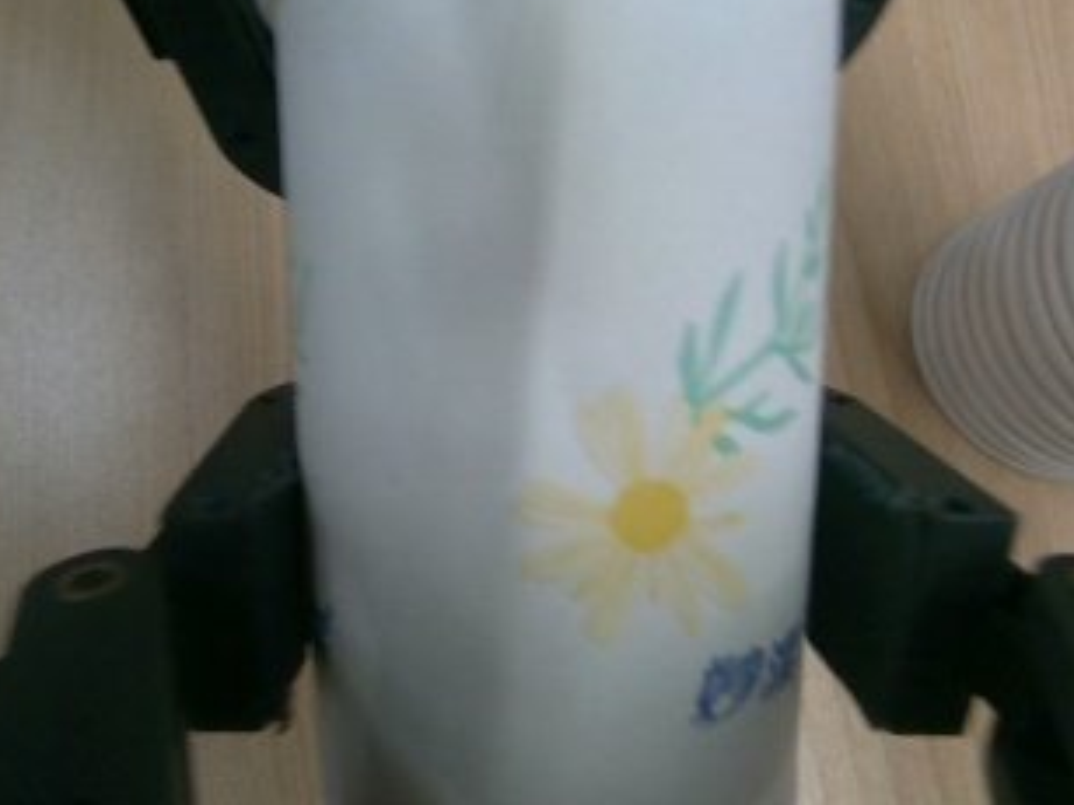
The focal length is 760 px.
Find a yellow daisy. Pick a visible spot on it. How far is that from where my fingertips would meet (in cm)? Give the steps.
Where the fingertips would meet: pixel (537, 428), depth ~ 11.2 cm
Yellow daisy: pixel (638, 530), depth ~ 6.3 cm
Forward = object depth - fingertip depth = 6.3 - 11.2 = -4.9 cm
Right of the fingertips ~ 0.4 cm
Down from the fingertips ~ 0.6 cm
Distance = sqrt(forward**2 + right**2 + down**2) = sqrt((-4.9)**2 + 0.4**2 + 0.6**2) = 5.0 cm
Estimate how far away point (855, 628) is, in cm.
7.6
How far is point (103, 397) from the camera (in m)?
0.176
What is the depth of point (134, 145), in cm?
19.1
